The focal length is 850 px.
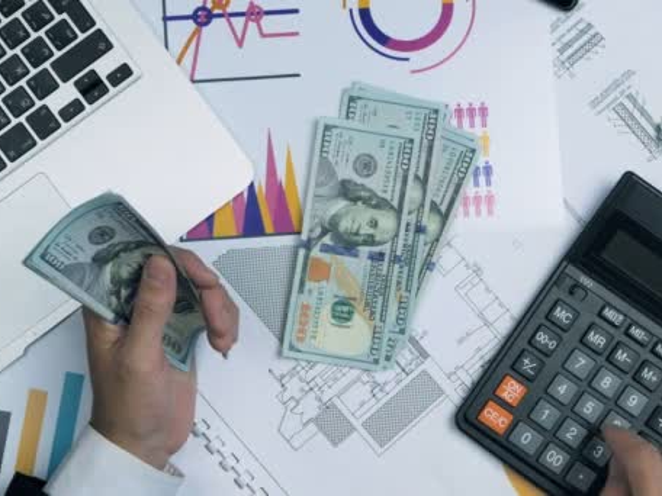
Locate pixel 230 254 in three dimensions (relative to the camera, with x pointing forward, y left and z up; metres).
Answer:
(0.68, 0.08, -0.01)

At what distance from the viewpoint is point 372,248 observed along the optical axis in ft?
2.24

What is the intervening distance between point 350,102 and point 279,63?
2.6 inches

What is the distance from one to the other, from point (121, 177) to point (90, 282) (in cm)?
12

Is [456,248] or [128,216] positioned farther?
[456,248]

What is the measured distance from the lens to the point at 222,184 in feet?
2.20

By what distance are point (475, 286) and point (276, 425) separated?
192mm

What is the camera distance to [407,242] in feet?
2.24

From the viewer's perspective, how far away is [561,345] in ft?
2.15

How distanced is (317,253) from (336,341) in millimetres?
72

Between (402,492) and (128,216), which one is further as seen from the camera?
(402,492)

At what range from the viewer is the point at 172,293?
1.87ft

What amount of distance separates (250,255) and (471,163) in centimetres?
19

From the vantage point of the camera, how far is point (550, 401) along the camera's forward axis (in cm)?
65

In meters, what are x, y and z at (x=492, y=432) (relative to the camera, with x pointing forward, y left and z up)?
(0.65, -0.12, -0.14)

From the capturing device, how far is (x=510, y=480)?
665 millimetres

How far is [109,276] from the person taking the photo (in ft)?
1.91

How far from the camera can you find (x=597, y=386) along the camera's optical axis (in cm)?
65

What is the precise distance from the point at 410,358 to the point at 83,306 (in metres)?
0.25

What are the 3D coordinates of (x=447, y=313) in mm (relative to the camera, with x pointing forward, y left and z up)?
(682, -94, -53)

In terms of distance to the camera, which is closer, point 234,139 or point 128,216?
point 128,216
